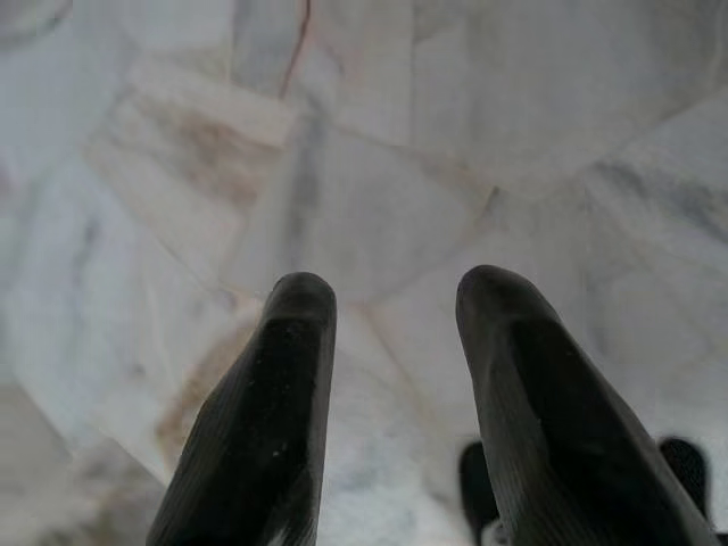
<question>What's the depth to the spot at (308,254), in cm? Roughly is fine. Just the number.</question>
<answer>71</answer>
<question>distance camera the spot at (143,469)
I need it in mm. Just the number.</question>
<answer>688</answer>
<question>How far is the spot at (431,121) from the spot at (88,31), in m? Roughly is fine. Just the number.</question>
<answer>0.67</answer>
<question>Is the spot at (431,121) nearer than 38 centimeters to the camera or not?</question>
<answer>no</answer>
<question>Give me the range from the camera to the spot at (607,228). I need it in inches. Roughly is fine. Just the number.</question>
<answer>26</answer>
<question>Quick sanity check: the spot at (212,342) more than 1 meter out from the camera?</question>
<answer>no</answer>
